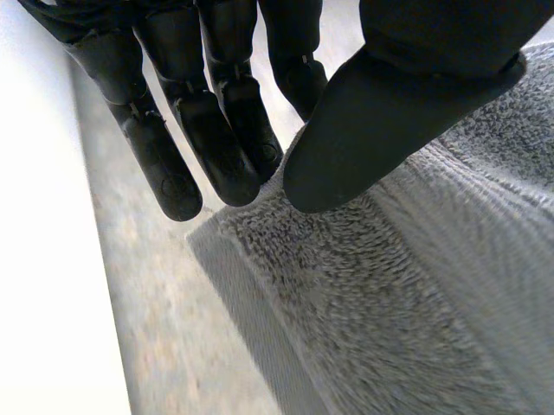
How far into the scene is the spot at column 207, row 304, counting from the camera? 61.4 cm.
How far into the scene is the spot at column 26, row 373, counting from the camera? 39.5 cm.
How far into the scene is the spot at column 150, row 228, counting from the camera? 72.0 cm.
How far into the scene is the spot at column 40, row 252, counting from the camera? 52.9 cm.
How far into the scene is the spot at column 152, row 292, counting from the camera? 63.7 cm.
